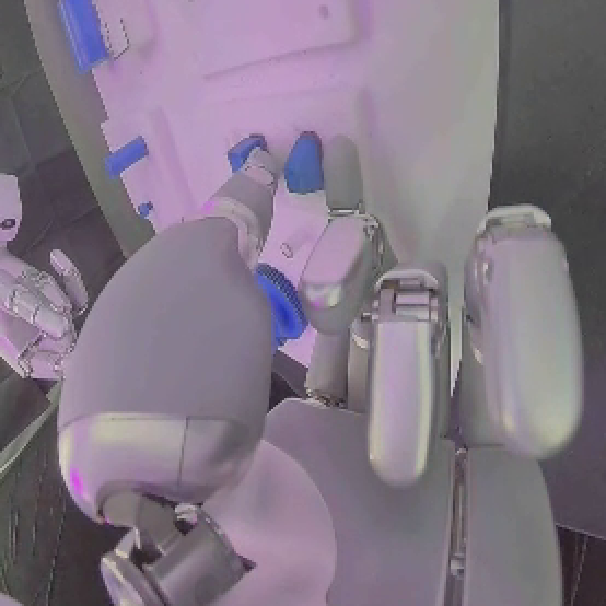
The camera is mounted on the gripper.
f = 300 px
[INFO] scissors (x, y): scissors not visible
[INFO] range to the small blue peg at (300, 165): 11.9 centimeters
